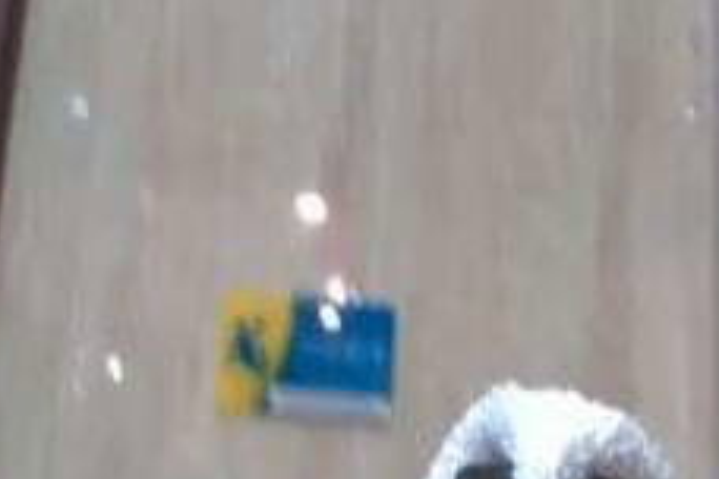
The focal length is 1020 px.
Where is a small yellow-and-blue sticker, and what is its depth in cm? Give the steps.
Pixel: (301, 357)
Edge pixels: (226, 352), (393, 357)
Apparent size = √((393 − 226)² + (357 − 352)²) = 167 px
Real size ≈ 11.1 cm
Depth = focal length × real size / apparent size = 1020 × 11.1 / 167 = 67.8 cm
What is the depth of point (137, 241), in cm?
68.4
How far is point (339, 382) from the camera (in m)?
0.675
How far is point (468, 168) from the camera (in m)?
0.716
